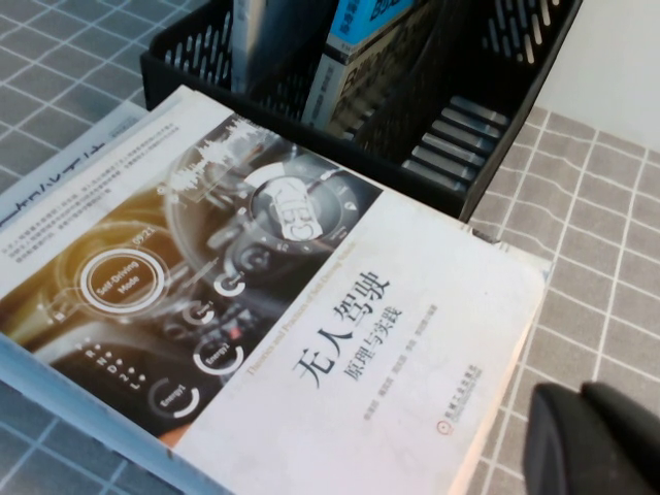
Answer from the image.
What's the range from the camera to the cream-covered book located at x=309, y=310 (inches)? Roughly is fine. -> ~12in.
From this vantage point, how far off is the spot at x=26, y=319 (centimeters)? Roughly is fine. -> ~28cm.
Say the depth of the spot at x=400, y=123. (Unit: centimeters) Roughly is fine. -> ~48cm.
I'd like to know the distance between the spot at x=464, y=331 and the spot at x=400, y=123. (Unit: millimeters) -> ~222mm.
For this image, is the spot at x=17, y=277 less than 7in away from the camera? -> No.
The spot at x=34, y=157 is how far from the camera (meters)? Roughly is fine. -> ~0.47m.
